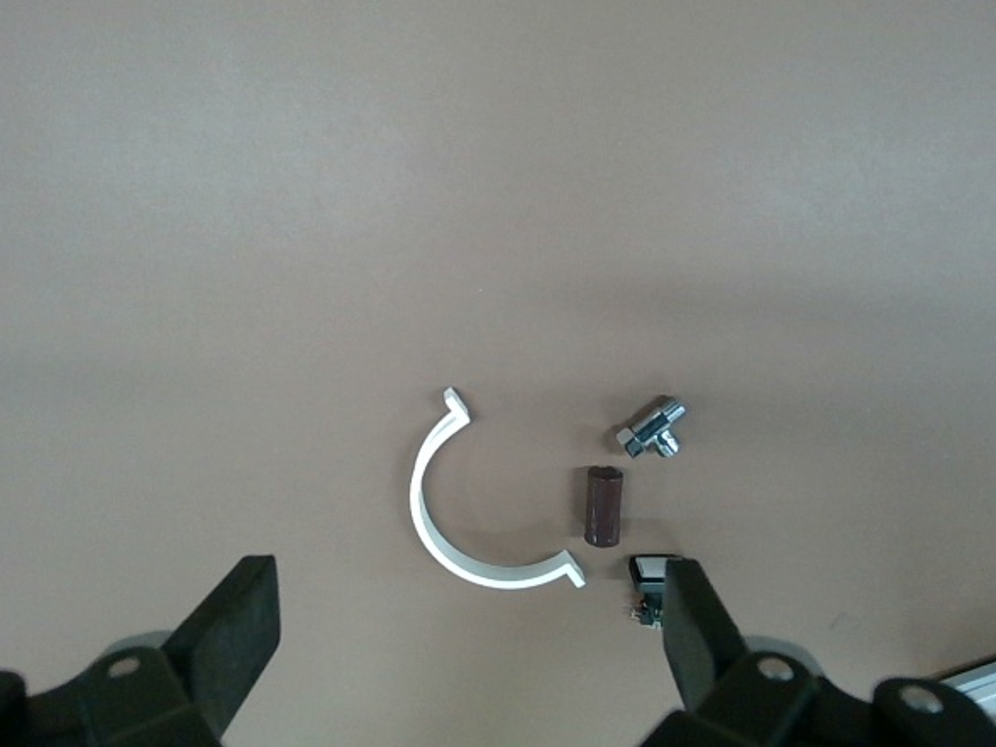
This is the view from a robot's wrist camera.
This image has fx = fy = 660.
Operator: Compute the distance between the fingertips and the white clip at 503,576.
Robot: 0.413 m
